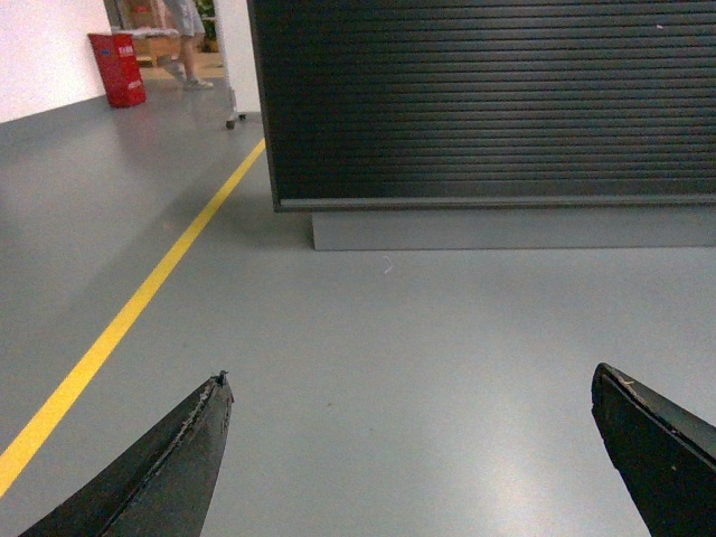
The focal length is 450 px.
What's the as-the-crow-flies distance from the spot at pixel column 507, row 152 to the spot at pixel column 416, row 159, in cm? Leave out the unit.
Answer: 23.8
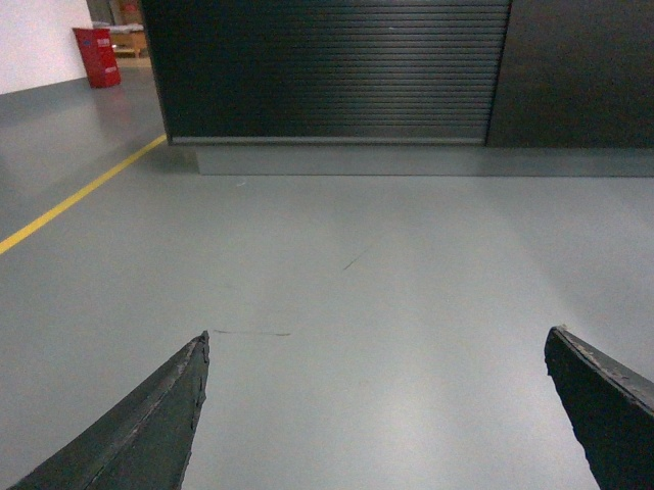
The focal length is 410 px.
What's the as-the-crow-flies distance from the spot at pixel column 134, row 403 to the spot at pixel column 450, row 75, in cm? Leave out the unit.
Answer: 168.3
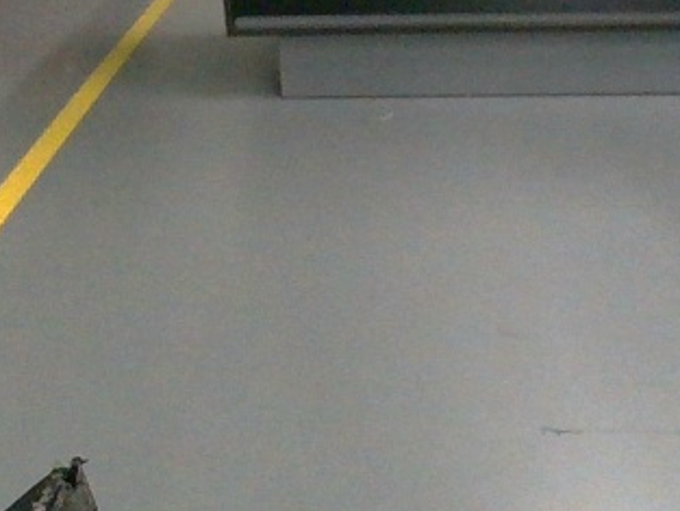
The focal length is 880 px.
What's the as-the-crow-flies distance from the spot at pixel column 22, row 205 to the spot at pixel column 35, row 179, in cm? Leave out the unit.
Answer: 10.3
